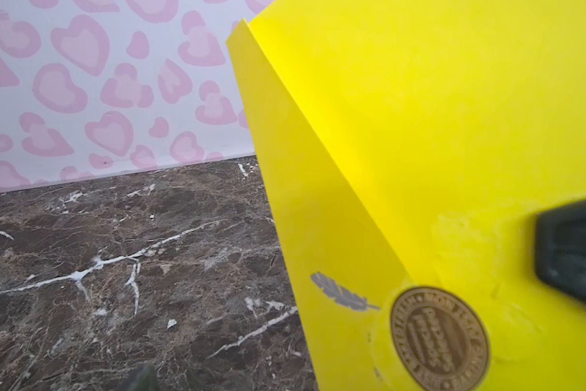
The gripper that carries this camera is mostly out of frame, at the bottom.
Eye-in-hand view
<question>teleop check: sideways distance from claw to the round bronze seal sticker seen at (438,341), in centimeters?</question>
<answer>right by 3.5</answer>
